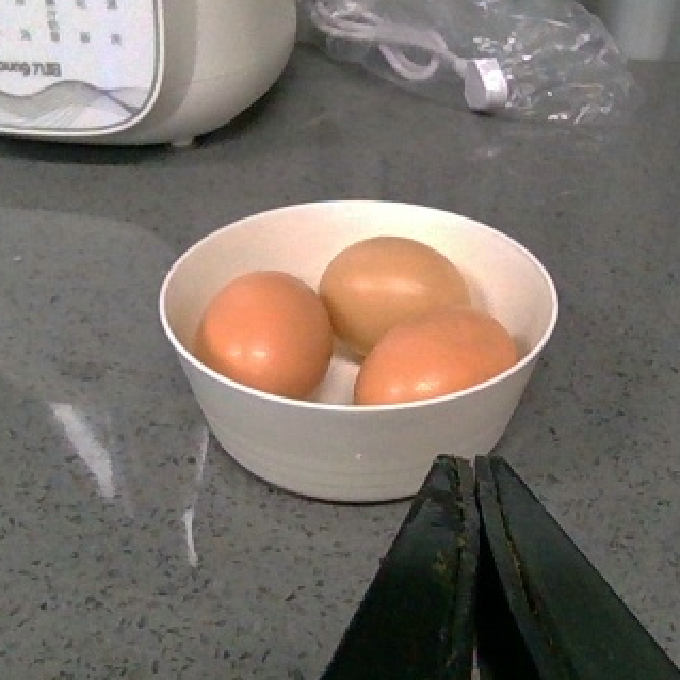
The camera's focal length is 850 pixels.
From the camera, how far is the white bowl at (325, 448) in millimetres? 220
I'm about to grab the white bowl at (325, 448). How wide is it in millimetres? 107
How far does the camera sit from the egg at (263, 333) in millimetres? 250
Let me check the distance from the egg at (263, 333) to the white bowl at (325, 448). Answer in millimetres. 46
